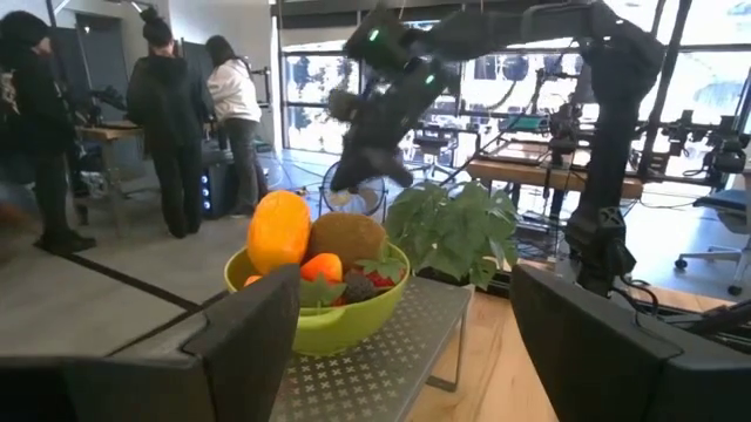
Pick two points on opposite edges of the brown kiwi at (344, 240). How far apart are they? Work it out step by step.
Actual span ≈ 6.0 cm
Opposite edges: (312, 230), (379, 252)
Span in the image = √((379 − 312)² + (252 − 230)²) = 71 px
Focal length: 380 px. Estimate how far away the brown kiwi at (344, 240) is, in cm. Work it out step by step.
Distance = focal length × actual span / span in the image = 380 × 6.0 / 71 = 32.1 cm
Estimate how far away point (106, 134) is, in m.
2.857
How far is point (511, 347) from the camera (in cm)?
54.6
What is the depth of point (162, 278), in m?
2.439
